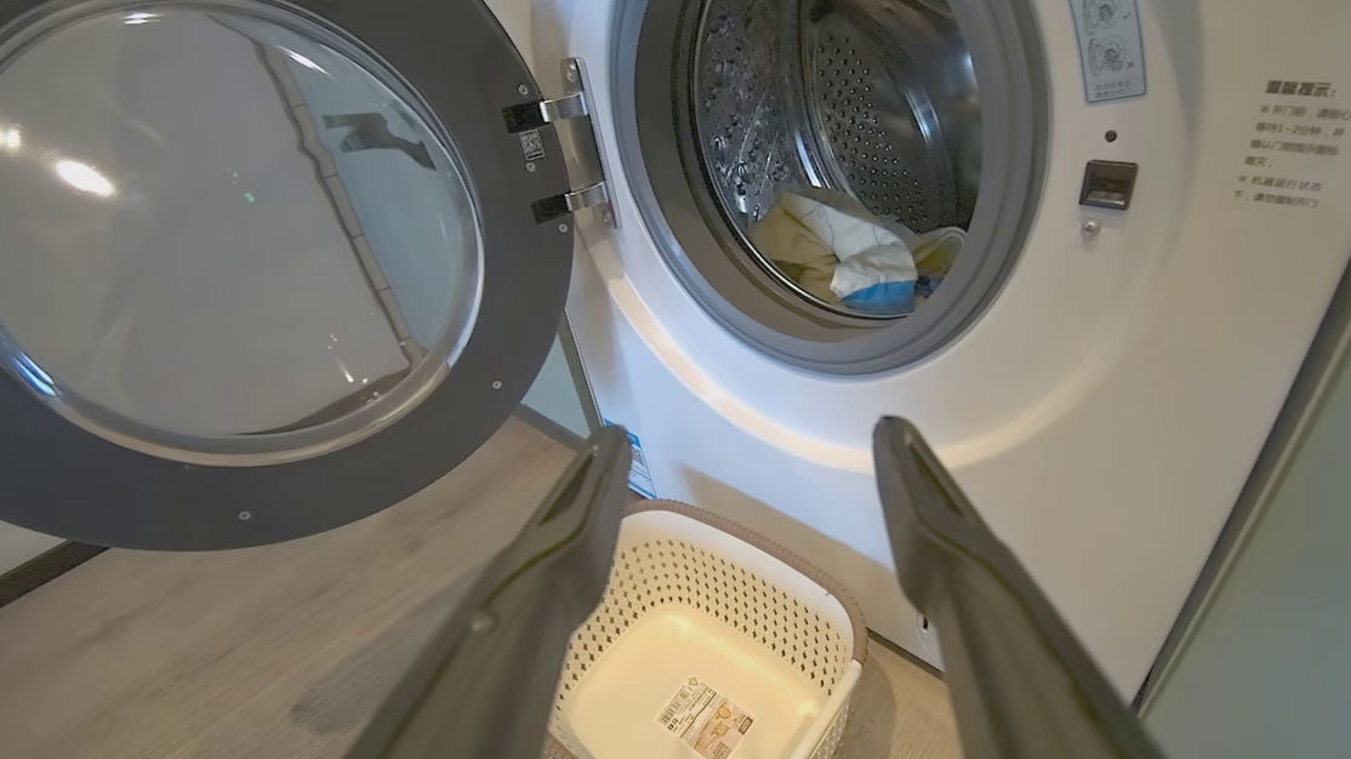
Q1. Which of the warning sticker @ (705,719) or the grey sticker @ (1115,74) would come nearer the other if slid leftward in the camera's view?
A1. The grey sticker.

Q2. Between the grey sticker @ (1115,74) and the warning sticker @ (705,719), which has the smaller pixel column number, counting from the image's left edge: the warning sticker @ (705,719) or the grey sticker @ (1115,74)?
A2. The warning sticker.

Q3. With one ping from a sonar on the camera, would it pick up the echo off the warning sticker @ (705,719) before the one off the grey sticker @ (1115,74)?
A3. No.

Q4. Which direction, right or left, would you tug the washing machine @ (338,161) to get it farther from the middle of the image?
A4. Left.

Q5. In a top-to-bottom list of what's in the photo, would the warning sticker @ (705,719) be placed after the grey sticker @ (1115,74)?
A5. Yes.

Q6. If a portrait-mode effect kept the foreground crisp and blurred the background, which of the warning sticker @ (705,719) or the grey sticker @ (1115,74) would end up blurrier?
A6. The warning sticker.

